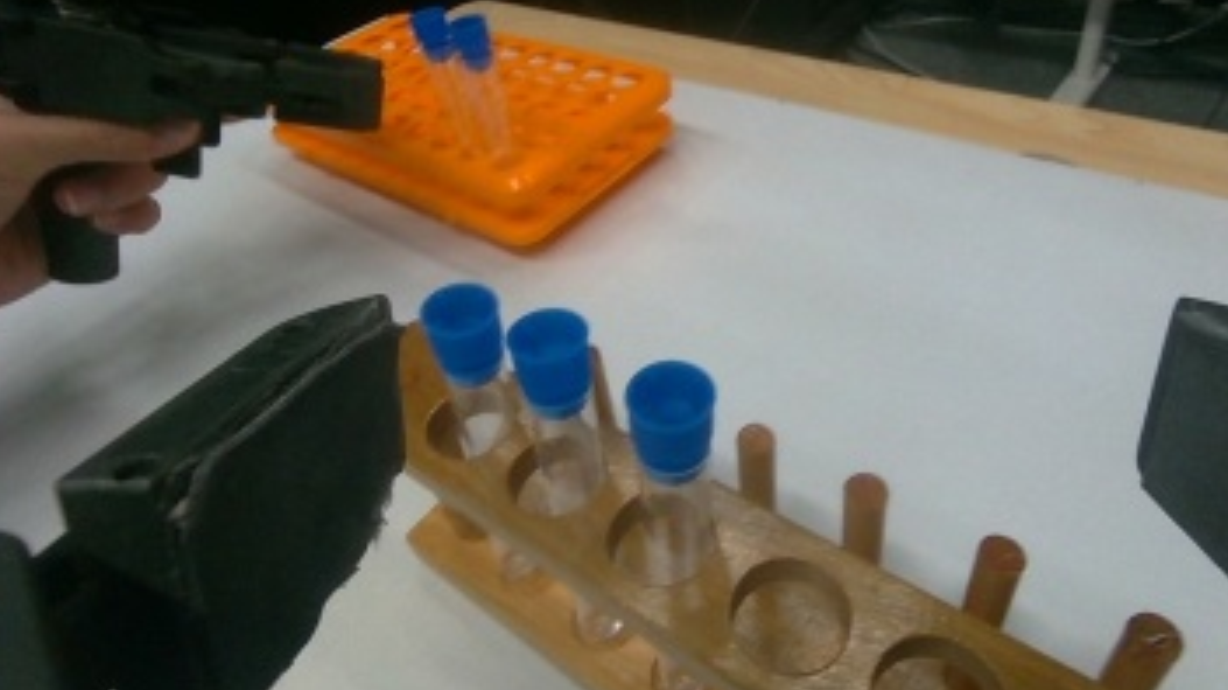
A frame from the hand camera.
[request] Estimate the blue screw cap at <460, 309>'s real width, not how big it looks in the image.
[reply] roughly 15 mm
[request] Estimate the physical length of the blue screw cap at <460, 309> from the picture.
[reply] roughly 21 mm
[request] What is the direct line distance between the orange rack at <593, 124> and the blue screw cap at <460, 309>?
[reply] roughly 230 mm
